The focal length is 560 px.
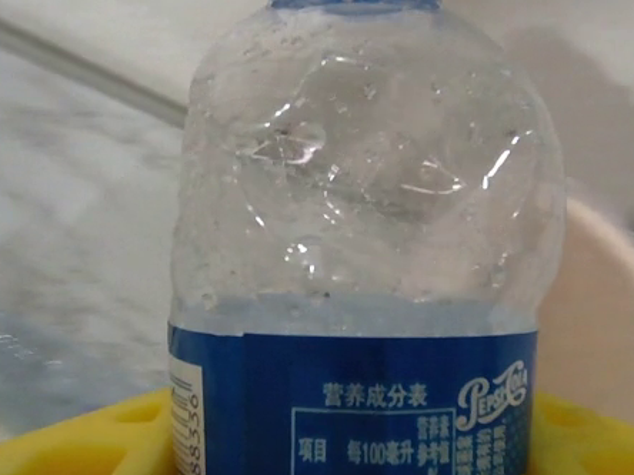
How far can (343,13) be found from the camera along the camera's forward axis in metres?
0.083

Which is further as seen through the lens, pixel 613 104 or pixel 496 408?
pixel 613 104

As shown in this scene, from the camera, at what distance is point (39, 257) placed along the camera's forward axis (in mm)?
436

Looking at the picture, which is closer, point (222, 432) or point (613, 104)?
point (222, 432)

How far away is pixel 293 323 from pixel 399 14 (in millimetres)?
49

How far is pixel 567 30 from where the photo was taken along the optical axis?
497 millimetres

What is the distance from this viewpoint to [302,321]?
6.1 centimetres

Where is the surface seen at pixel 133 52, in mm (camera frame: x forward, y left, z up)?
(540, 174, 177)

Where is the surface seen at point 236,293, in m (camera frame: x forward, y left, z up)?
(0.067, 0.009, -0.007)

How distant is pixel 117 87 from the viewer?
1.794 ft

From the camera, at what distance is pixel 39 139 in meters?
0.477

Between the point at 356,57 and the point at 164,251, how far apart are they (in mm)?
448

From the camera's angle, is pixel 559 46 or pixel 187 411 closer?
pixel 187 411

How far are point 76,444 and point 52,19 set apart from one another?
533mm

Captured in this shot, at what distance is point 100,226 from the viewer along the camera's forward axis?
18.78 inches

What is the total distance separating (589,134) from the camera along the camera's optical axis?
24.38 inches

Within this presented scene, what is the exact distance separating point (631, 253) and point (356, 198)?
1.224 ft
